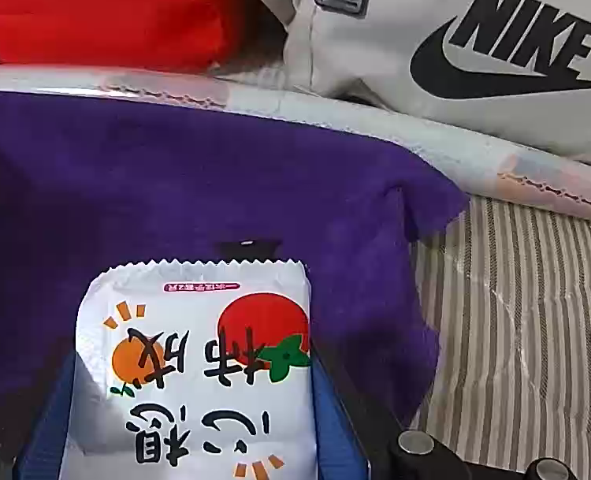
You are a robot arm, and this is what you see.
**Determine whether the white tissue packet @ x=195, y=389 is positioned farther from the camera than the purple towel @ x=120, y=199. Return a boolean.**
false

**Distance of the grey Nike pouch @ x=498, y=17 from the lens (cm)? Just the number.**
24.0

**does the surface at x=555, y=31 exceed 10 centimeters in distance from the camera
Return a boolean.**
true

